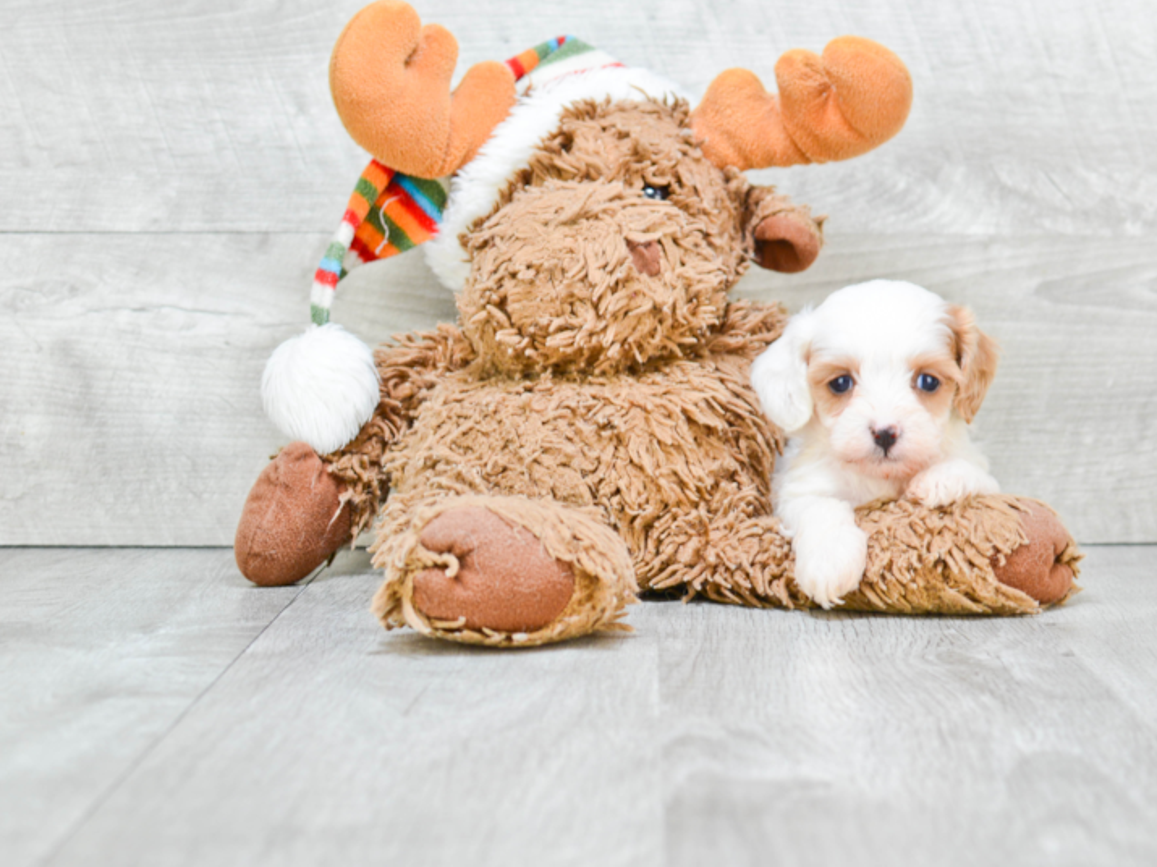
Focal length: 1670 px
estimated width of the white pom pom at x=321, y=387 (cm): 6.5
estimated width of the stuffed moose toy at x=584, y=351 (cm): 41.9
